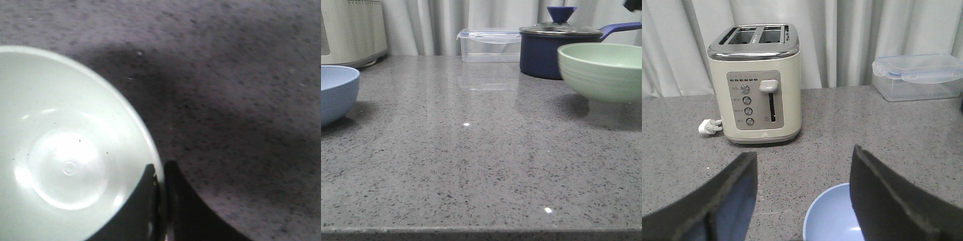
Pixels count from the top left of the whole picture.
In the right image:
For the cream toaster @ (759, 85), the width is 14.1 centimeters.
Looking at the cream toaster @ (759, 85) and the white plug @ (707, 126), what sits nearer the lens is the cream toaster.
